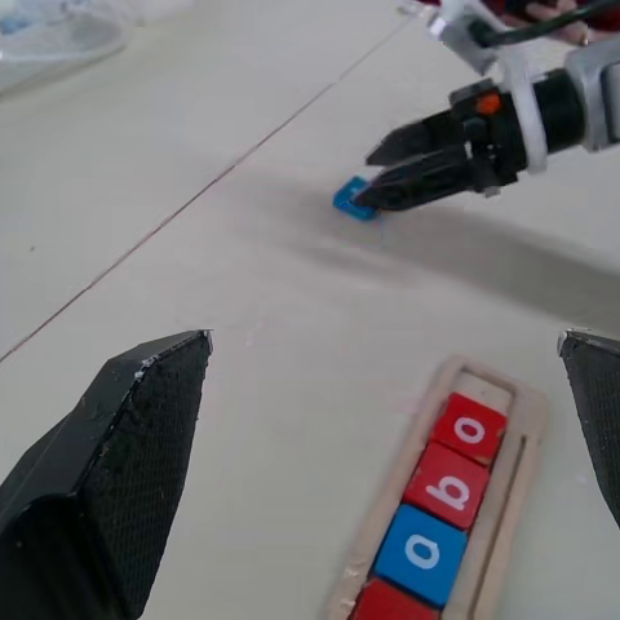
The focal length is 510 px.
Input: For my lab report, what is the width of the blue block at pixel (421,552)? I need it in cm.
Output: It's about 3.2 cm across.
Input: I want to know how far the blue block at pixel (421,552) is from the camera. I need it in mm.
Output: Roughly 211 mm.
